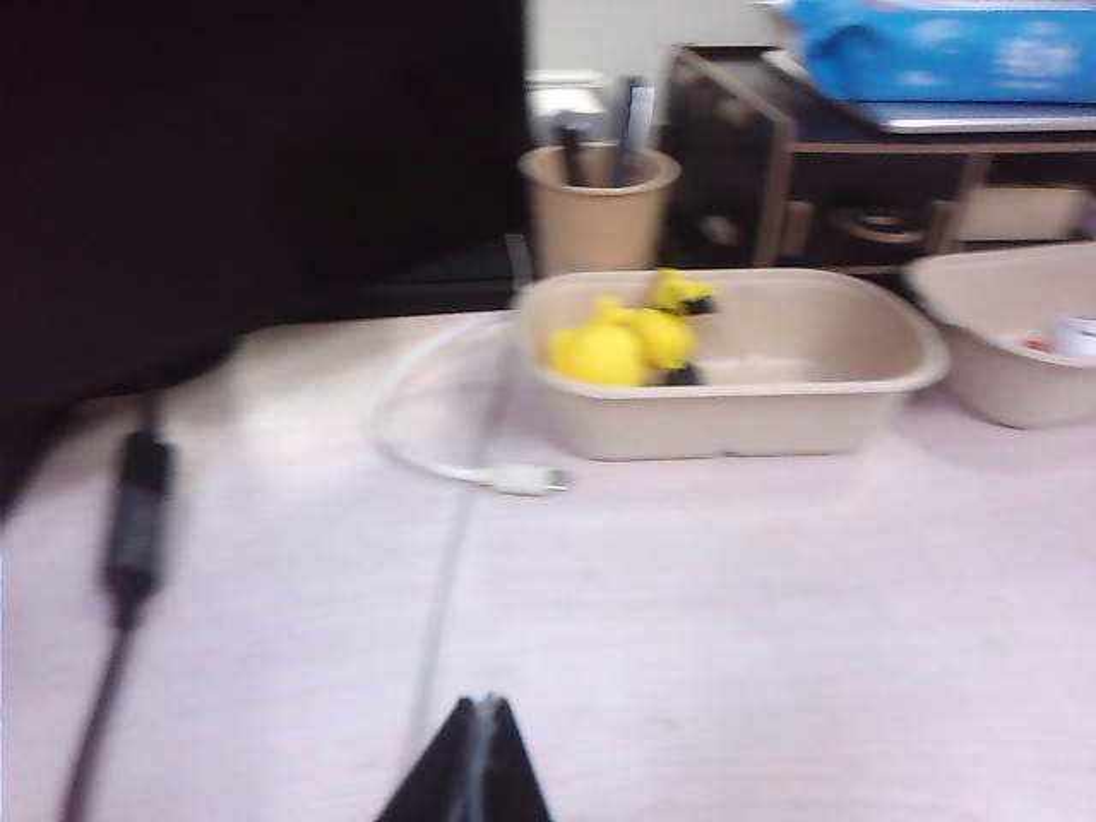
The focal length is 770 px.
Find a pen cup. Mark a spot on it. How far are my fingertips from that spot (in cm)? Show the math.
Where the fingertips would meet: pixel (486, 724), depth ~ 9.5 cm
Pen cup: pixel (588, 230), depth ~ 37.8 cm
Forward = object depth - fingertip depth = 37.8 - 9.5 = 28.3 cm
Right of the fingertips ~ 2.2 cm
Down from the fingertips ~ -12.7 cm
Distance = sqrt(forward**2 + right**2 + down**2) = sqrt(28.3**2 + 2.2**2 + (-12.7)**2) = 31.1 cm
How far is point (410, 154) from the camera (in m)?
0.356
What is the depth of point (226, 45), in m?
0.280
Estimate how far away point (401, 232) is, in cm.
37.3
